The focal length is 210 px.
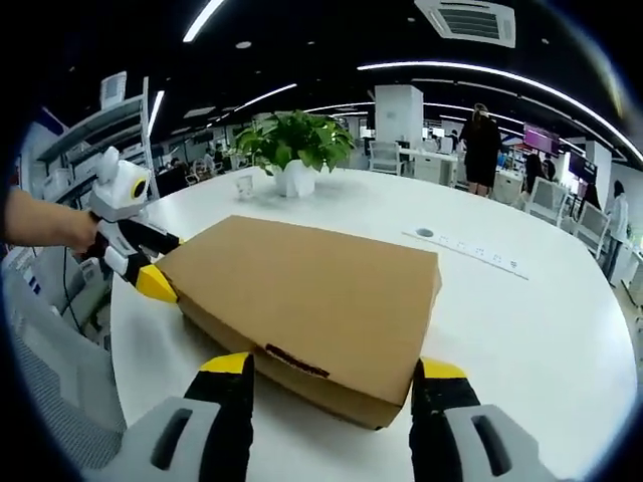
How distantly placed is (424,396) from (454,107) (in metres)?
7.006

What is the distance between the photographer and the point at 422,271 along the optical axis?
154 millimetres

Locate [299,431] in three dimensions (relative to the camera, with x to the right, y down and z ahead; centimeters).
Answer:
(-2.6, 14.8, 13.6)

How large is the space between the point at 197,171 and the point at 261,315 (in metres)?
5.798

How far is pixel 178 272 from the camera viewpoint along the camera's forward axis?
0.182 meters

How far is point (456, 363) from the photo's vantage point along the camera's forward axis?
0.179 metres

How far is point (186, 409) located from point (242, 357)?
0.050 meters

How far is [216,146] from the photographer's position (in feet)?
17.141

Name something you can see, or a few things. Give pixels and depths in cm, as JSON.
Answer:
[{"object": "potted plant", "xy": [296, 151], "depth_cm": 56.3}]

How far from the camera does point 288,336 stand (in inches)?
4.33

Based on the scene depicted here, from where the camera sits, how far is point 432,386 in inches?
2.86

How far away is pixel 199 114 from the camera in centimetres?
416.2

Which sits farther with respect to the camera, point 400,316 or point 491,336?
point 491,336

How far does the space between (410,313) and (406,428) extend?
11.5 centimetres

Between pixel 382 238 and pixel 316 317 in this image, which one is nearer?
pixel 316 317

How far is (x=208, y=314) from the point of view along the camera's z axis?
0.140m

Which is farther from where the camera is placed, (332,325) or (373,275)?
(373,275)

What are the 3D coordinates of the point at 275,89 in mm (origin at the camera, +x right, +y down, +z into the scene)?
(-1420, -4378, 4086)
